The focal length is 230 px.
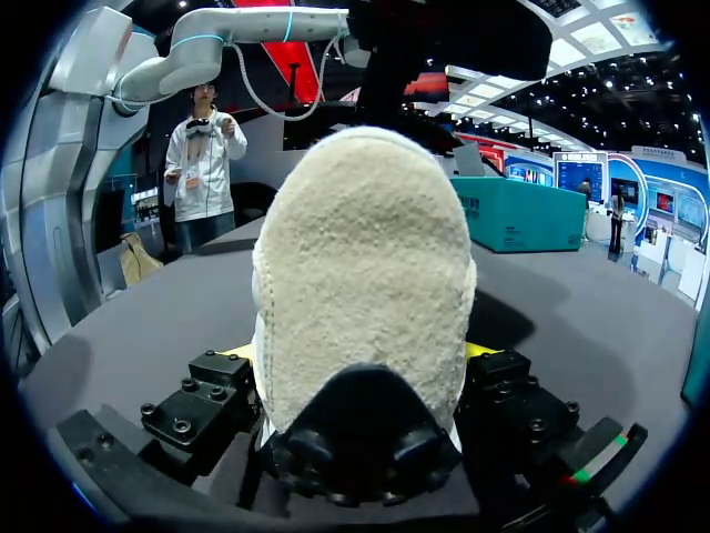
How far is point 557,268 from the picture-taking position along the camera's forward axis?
0.297 m

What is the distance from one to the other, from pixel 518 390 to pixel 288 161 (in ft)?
8.886

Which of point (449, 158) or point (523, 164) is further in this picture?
point (523, 164)

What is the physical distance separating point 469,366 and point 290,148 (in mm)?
2803

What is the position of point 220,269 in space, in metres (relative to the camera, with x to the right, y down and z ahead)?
(-0.216, 0.021, 0.319)

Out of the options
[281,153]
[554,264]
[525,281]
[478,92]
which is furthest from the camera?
[478,92]

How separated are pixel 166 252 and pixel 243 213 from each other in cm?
130.6

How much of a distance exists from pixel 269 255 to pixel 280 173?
2.669 metres

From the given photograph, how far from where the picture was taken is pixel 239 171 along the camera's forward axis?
238.7 centimetres

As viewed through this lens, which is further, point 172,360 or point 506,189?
point 506,189

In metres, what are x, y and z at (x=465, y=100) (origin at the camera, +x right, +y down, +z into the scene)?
(2.839, -4.174, 4.857)

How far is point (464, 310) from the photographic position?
64 mm

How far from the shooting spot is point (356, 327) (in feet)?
0.184

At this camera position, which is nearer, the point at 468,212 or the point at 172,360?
the point at 172,360

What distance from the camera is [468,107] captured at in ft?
16.186

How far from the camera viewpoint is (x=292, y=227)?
60mm

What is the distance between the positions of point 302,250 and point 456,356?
2.15 inches

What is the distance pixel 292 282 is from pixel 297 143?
277.9cm

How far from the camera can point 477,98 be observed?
15.571ft

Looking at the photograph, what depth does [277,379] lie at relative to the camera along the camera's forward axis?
5.9cm

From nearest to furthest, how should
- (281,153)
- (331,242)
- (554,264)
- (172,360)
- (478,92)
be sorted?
(331,242) < (172,360) < (554,264) < (281,153) < (478,92)

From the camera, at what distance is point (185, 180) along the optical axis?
1.140m

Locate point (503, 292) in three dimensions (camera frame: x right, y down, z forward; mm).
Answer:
(169, 44, 239)
